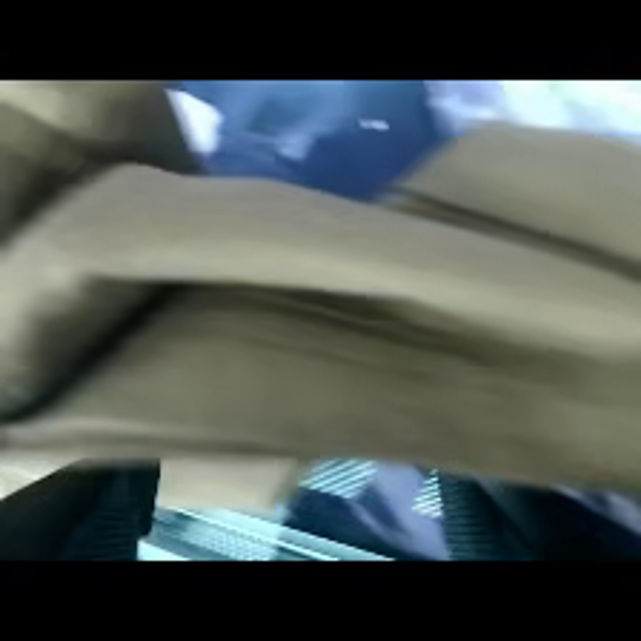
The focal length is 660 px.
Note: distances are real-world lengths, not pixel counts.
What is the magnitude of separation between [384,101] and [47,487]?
0.103m

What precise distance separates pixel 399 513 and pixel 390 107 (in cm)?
13.3

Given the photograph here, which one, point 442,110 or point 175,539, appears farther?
point 175,539

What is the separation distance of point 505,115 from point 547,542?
0.079 m

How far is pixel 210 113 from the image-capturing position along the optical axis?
16.8cm

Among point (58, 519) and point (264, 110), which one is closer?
point (58, 519)

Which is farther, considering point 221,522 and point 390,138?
point 221,522

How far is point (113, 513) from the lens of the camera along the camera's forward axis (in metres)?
0.130

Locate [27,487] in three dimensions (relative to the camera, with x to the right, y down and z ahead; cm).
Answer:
(-4.7, 2.4, 12.1)

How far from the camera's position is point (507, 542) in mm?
124

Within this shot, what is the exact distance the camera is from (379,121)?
143 mm

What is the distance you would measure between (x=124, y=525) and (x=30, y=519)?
34 mm

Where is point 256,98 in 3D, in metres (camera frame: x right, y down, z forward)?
(-0.006, -0.061, 0.157)

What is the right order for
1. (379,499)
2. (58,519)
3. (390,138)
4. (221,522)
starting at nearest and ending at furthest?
(58,519) → (390,138) → (379,499) → (221,522)

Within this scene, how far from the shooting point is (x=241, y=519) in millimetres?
284

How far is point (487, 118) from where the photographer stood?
129 millimetres

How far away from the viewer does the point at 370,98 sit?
141 mm

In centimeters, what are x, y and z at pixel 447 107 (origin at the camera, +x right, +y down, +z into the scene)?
(3.4, -5.0, 13.2)

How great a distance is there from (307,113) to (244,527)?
18.9 cm

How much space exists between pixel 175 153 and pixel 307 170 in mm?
42

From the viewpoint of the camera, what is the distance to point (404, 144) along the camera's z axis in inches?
5.60

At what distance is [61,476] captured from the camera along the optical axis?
127 mm

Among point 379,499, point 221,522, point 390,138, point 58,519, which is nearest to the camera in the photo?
point 58,519
